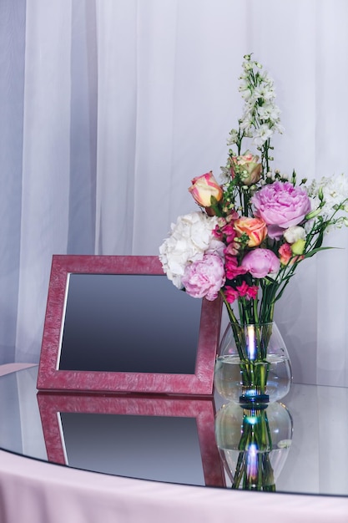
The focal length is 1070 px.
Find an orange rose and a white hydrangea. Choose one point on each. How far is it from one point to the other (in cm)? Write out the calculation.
Orange rose: at (205, 190), depth ≈ 171.5 cm
White hydrangea: at (188, 244), depth ≈ 170.0 cm
Difference across the image ≈ 9.1 cm
Depth difference = 171.5 − 170.0 = 1.5 cm
Distance = √(difference across the image² + depth difference²) = √(9.1² + 1.5²) = 9.2 cm
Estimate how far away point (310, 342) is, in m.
2.100
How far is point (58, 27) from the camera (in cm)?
233.0
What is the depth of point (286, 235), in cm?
169.2
